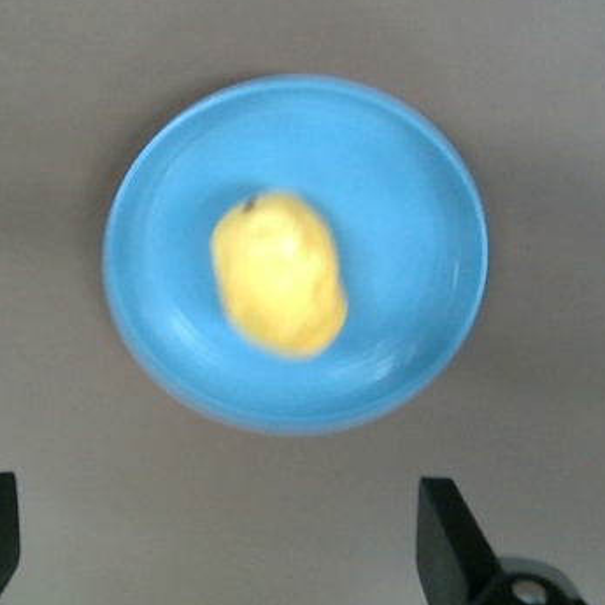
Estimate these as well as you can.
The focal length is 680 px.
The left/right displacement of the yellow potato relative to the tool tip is 15 mm to the right.
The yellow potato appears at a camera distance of 328 mm.
